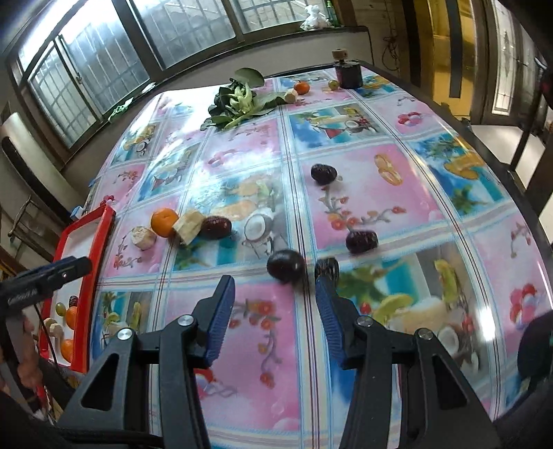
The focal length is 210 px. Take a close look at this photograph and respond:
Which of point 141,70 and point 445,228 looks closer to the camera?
point 445,228

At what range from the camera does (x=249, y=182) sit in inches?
10.02

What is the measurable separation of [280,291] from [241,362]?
6.6 centimetres

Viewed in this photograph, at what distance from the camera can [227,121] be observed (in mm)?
387

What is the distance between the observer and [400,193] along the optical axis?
182mm

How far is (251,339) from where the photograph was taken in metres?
0.147

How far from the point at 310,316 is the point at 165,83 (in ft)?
4.869

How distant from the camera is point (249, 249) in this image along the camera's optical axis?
19.8cm

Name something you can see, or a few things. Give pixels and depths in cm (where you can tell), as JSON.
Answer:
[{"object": "grape", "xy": [61, 308]}, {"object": "dark plum", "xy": [286, 266], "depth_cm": 15.5}, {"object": "dark jar", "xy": [349, 74], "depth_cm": 33.6}, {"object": "tray", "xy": [100, 242], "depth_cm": 26.3}]

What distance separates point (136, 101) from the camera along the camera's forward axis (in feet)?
3.385

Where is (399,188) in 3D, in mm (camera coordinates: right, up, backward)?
(126, 39, -186)

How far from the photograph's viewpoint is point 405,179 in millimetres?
190

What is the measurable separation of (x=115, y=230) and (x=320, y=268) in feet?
1.140

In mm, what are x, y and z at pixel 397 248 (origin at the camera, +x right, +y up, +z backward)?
(102, -17, -154)

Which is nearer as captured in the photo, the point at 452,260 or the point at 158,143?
the point at 452,260

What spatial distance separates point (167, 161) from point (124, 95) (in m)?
1.496

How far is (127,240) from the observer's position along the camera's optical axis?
0.881 feet

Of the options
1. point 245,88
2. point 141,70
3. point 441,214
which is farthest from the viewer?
point 141,70
